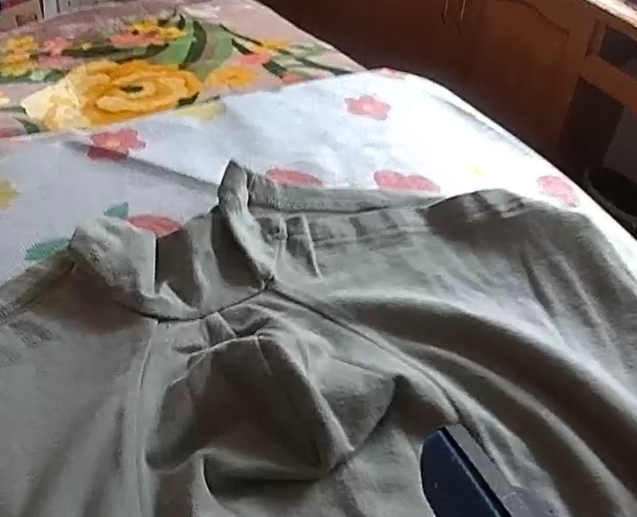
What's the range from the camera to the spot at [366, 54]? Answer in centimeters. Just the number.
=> 163.2
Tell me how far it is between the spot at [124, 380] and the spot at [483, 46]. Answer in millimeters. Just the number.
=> 1369
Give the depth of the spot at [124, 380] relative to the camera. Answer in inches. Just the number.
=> 7.0
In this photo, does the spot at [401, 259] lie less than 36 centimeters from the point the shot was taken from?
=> yes
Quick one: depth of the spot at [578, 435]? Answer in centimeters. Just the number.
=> 18.7
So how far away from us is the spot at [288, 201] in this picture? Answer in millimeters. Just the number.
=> 264
